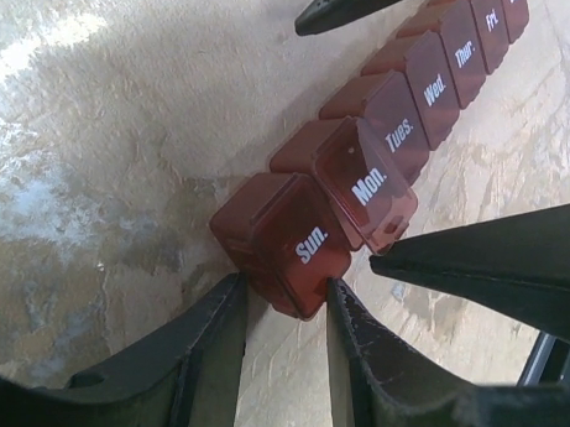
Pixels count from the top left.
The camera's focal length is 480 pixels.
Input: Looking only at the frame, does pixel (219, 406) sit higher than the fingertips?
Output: no
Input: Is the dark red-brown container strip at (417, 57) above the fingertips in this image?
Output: yes
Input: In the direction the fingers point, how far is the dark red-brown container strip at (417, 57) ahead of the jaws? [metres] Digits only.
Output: 0.076
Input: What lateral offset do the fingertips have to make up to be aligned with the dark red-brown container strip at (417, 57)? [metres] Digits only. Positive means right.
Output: 0.047
